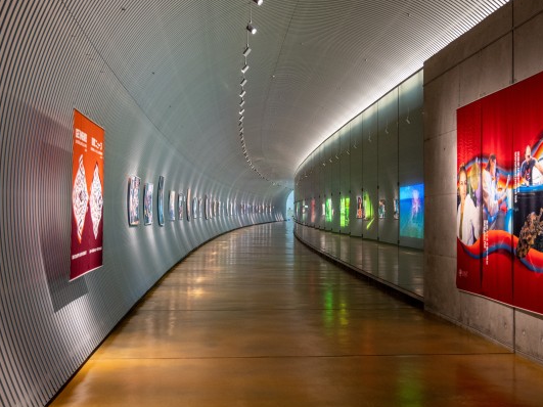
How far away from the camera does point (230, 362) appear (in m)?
7.75

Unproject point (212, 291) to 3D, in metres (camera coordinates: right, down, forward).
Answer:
(-1.36, 2.02, 14.35)

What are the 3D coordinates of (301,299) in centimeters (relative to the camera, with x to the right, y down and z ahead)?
(63, 203, 1327)

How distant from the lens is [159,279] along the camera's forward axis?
16690mm

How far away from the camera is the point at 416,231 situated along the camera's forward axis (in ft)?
57.3

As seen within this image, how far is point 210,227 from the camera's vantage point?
3727 cm

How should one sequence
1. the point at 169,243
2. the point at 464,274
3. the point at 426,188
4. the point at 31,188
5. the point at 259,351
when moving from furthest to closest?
the point at 169,243 > the point at 426,188 > the point at 464,274 > the point at 259,351 > the point at 31,188

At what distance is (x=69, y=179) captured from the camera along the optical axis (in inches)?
315

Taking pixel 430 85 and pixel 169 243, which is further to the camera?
pixel 169 243

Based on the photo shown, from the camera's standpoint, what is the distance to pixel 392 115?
18.3 metres

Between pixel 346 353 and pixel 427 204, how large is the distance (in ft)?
14.9

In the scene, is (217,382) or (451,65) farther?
(451,65)

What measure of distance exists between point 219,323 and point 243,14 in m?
5.99

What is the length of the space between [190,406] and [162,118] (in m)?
10.5

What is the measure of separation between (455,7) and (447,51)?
3.48ft

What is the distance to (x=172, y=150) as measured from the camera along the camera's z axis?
64.7 ft

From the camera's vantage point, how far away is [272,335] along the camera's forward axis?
30.8 ft

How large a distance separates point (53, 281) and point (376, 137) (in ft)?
48.1

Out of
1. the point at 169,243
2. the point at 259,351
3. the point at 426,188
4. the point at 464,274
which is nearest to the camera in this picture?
the point at 259,351

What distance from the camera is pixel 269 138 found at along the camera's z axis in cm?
3371

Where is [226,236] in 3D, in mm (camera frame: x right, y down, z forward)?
(-3093, 2281, 43003)

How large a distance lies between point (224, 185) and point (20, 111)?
38036 mm

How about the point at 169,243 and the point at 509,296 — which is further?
the point at 169,243
